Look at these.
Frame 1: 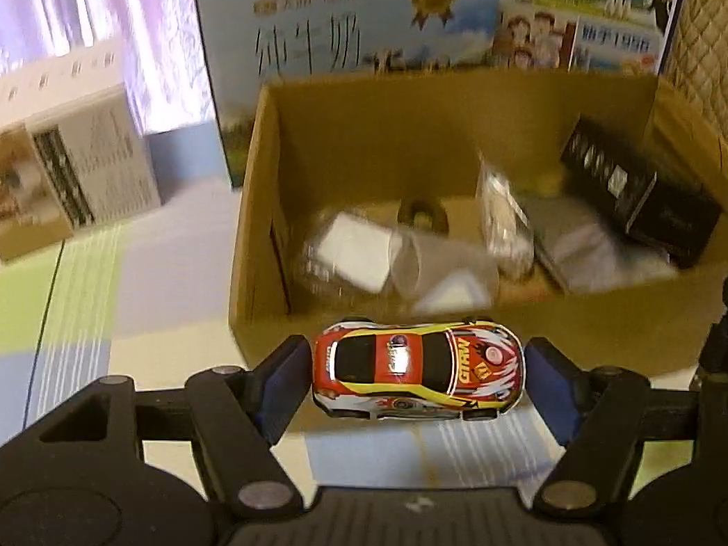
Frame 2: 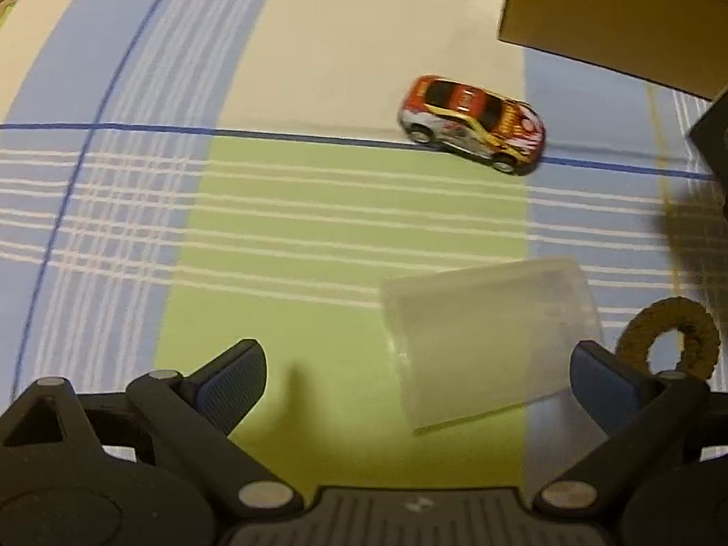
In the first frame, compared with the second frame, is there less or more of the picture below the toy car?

less

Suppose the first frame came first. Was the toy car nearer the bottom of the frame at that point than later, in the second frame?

yes

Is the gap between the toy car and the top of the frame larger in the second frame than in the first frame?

no

